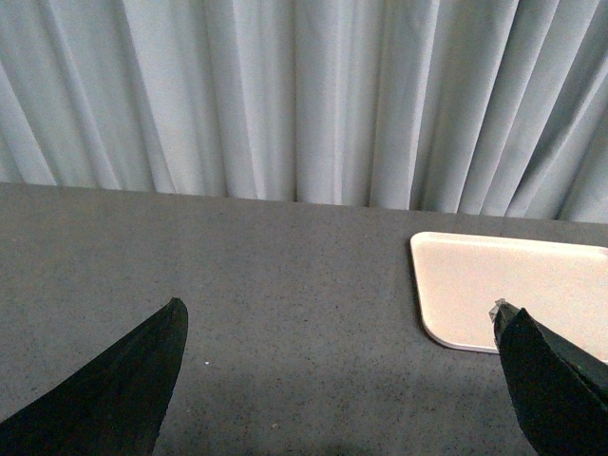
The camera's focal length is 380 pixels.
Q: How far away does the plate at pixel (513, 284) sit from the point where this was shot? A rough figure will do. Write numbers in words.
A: Four hundred ninety-four millimetres.
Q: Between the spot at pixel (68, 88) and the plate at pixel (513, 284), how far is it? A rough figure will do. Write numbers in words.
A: Seven hundred thirty-nine millimetres.
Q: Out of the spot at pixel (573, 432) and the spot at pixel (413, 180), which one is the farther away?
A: The spot at pixel (413, 180).
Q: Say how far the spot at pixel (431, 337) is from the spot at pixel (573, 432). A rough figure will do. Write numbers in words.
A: Three hundred fifty-six millimetres.
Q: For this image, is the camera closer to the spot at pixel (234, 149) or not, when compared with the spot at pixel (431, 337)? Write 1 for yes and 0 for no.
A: 0
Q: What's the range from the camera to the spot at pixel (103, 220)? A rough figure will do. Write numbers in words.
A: Six hundred thirty-eight millimetres.
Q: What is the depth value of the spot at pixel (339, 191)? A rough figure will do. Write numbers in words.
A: Six hundred ninety-two millimetres.
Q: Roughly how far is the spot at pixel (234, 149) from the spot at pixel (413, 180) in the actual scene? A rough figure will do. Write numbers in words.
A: Three hundred eighteen millimetres.
